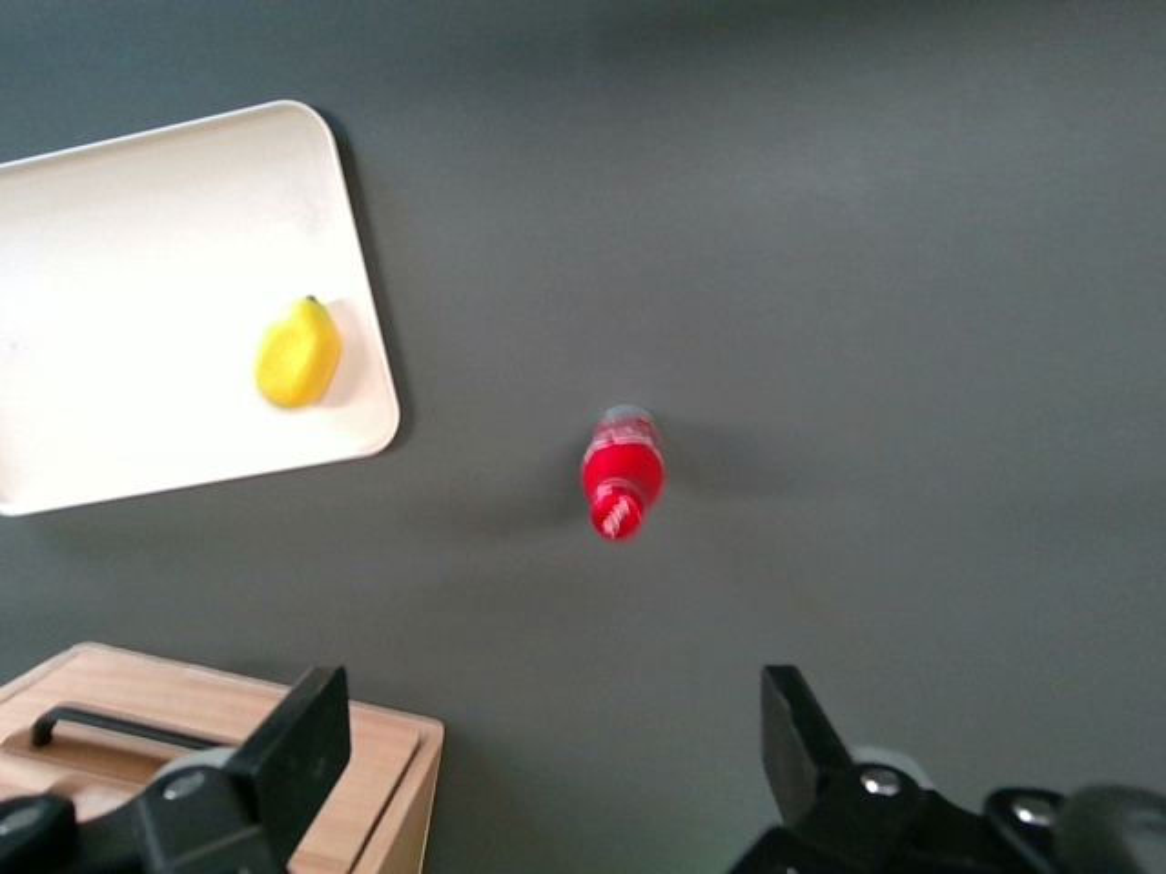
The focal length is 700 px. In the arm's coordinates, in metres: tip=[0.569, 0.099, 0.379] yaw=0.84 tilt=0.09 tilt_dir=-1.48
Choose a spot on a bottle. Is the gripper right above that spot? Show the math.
Bottle: at (622, 459)
Going straight down, the gripper lands at: (610, 414)
Gap right in the picture: about 0.011 m
Gap up in the picture: about -0.011 m
Picture right, in the arm's axes = (cos(yaw), sin(yaw)) = (cos(0.84), sin(0.84)) = (0.667, 0.745)
Picture up, in the arm's axes = (-sin(yaw), cos(yaw)) = (-0.745, 0.667)
Move = gap right * picture right + gap up * picture up = 0.011 * (0.667, 0.745) + (-0.011) * (-0.745, 0.667) = (0.016, 0.001) m
Goal = tip + move = (0.569, 0.099) + (0.016, 0.001) = (0.585, 0.100) m
Distance to move = sqrt(0.016^2 + 0.001^2) = 0.016 m
Lined up (within 0.02 m)? 0.016 < 0.02, so yes
